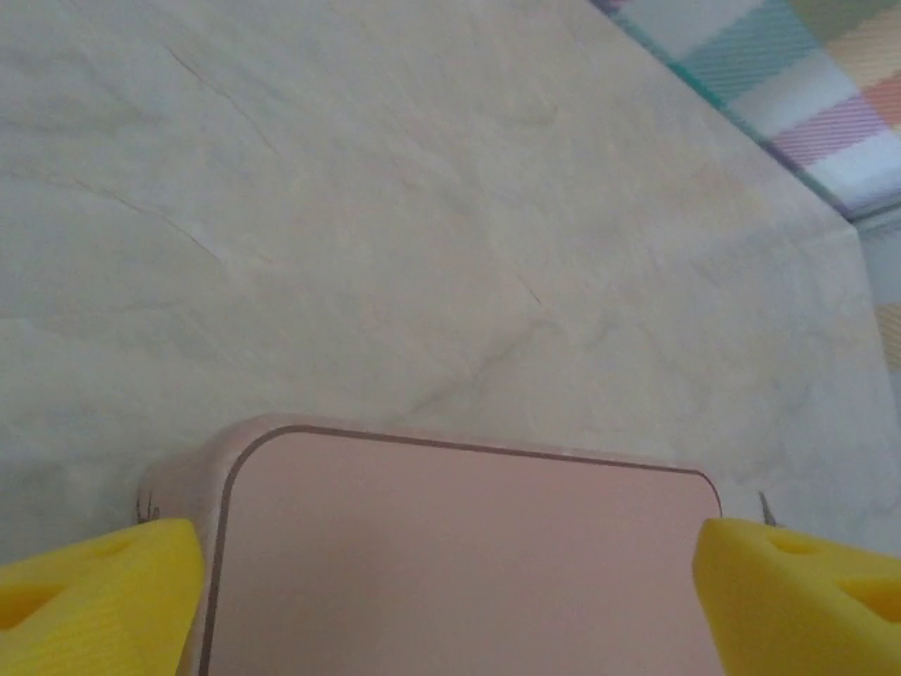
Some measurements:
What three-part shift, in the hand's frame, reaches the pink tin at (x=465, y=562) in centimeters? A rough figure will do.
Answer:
0 right, then 3 down, then 2 forward
